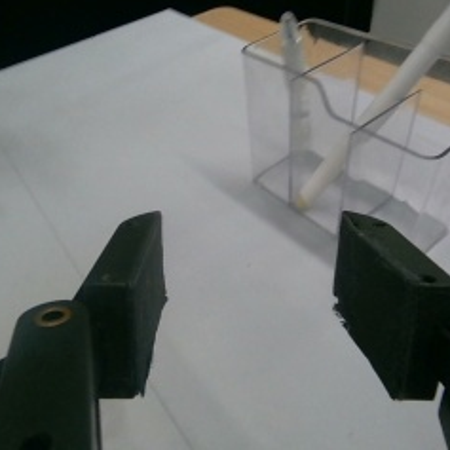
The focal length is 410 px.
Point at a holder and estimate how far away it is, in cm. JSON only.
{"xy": [403, 179], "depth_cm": 19.4}
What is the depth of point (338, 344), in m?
0.213
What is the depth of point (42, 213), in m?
0.315
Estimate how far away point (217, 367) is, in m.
0.212
